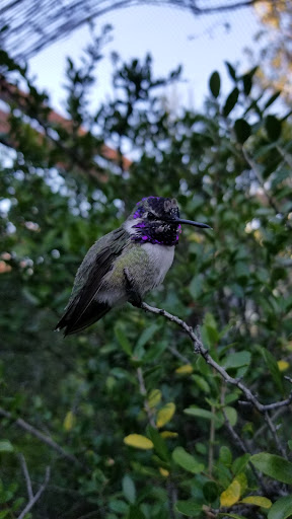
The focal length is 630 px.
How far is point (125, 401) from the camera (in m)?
0.38
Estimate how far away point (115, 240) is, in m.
0.24
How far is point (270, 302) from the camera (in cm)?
34.3
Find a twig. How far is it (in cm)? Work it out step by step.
Location: (211, 442)
Edges: (210, 476), (213, 405)
Span in pixels = sqrt((213 - 210)**2 + (476 - 405)**2) = 71 px
True span ~ 3.3 cm
Distance = focal length * true span / span in pixels = 630 * 3.3 / 71 = 29.3 cm
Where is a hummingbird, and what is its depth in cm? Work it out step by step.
Location: (126, 264)
Edges: (63, 328), (176, 203)
Span in pixels = sqrt((176 - 63)**2 + (328 - 203)**2) = 169 px
True span ~ 6.5 cm
Distance = focal length * true span / span in pixels = 630 * 6.5 / 169 = 24.2 cm
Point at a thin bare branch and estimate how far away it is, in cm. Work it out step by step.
Location: (145, 396)
Edges: (138, 368), (152, 426)
Span in pixels = sqrt((152 - 138)**2 + (426 - 368)**2) = 60 px
True span ~ 3.0 cm
Distance = focal length * true span / span in pixels = 630 * 3.0 / 60 = 31.5 cm
